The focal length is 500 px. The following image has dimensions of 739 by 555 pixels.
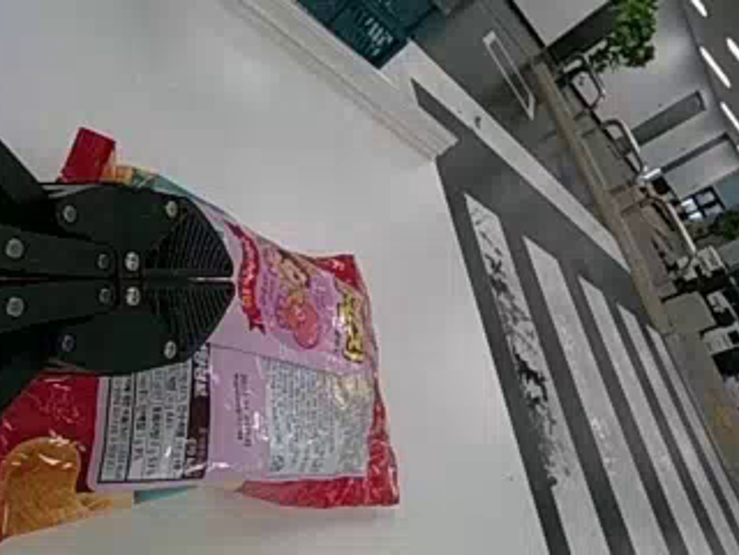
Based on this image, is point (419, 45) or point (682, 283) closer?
point (419, 45)

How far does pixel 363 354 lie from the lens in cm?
32.1

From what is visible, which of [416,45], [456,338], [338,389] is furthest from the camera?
[416,45]

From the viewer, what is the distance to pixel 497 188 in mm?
3485

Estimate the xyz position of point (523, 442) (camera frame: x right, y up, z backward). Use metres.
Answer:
(0.655, -0.705, -2.110)

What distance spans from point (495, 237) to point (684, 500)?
241.1 cm

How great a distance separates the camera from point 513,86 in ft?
19.33

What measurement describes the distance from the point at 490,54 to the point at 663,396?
160.76 inches

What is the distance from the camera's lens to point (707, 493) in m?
4.04

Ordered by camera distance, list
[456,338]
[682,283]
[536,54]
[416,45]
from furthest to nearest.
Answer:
[536,54] > [682,283] > [416,45] > [456,338]

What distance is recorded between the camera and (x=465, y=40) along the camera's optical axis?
4978 mm

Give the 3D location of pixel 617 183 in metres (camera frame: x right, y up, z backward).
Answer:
(3.686, 1.390, -7.274)

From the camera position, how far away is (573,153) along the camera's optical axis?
6894 mm

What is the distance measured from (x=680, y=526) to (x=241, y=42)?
3874 millimetres

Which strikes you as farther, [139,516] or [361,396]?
[361,396]

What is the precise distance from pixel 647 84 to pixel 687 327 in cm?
566.2

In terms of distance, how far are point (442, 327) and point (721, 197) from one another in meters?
13.14

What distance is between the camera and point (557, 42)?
902.2 cm

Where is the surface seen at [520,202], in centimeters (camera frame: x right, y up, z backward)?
(114.9, 57.0, -376.0)

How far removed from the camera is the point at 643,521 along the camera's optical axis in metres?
2.71

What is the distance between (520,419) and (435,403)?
193.5cm

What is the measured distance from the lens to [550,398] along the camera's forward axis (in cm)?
252.6

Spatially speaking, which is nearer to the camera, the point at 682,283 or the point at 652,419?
the point at 652,419
